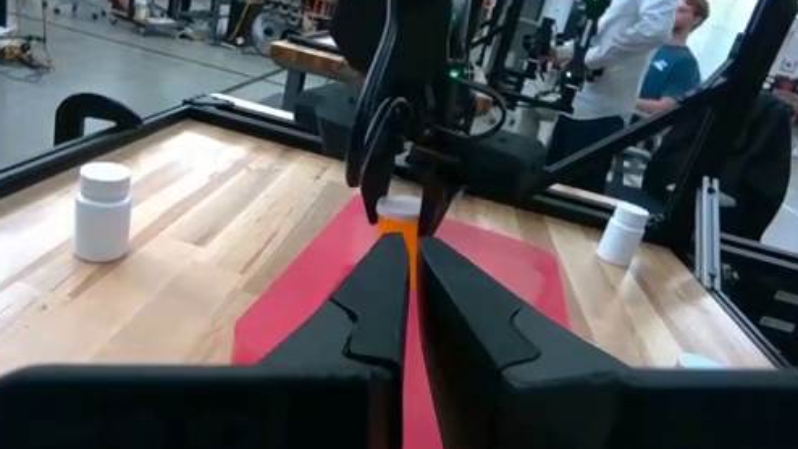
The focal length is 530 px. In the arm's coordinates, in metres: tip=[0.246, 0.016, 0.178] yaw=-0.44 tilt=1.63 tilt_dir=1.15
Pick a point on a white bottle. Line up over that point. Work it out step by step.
White bottle: pixel (104, 176)
Spot straight below the gripper: below the image
Error right in the image ≈ -0.192 m
Error up in the image ≈ 0.274 m
Image right, in the arm's axes = (cos(yaw), sin(yaw)) = (cos(-0.44), sin(-0.44)) = (0.905, -0.426)
Image up, in the arm's axes = (-sin(yaw), cos(yaw)) = (0.426, 0.905)
Move = error right × image right + error up × image up = -0.192 × (0.905, -0.426) + 0.274 × (0.426, 0.905) = (-0.057, 0.330) m
New position = tip + move = (0.246, 0.016) + (-0.057, 0.330) = (0.189, 0.346) m
Distance to move = √((-0.057)² + 0.330²) = 0.335 m
Lined up before moving (within 0.02 m)? 0.335 ≥ 0.02, so no
